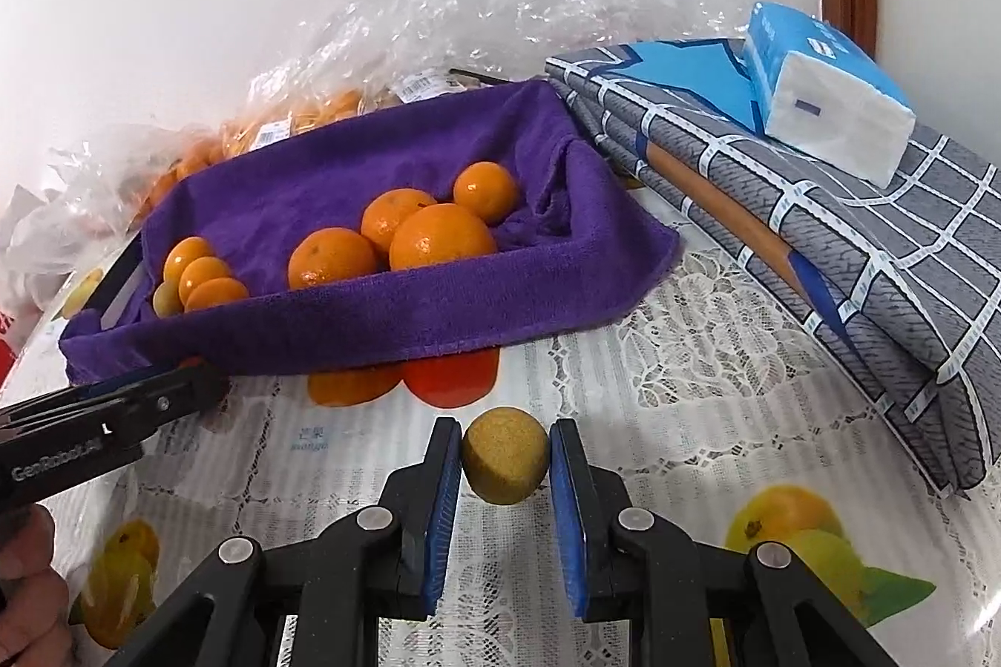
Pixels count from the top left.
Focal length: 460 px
The small brownish-yellow round fruit at (506,448) is approximately 0.8 inches in width.
The Euclidean distance from the large orange at (333,254) to the small brownish-yellow round fruit at (506,448) measures 4.9 inches.
The estimated depth of the small brownish-yellow round fruit at (506,448) from the camera is 4.0 inches.
